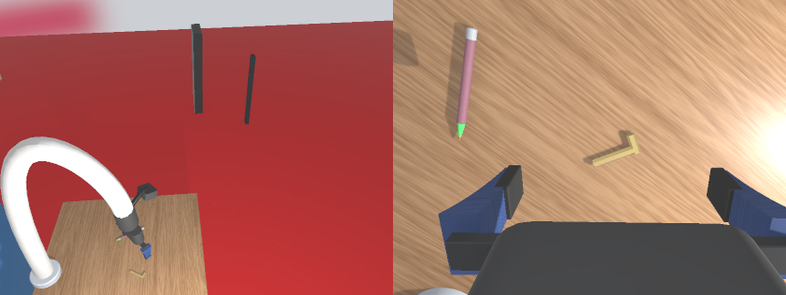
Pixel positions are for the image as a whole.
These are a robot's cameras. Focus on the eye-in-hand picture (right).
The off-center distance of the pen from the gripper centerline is 12.9 cm left.
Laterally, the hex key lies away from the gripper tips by 1.2 cm right.
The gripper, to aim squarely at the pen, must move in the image up.
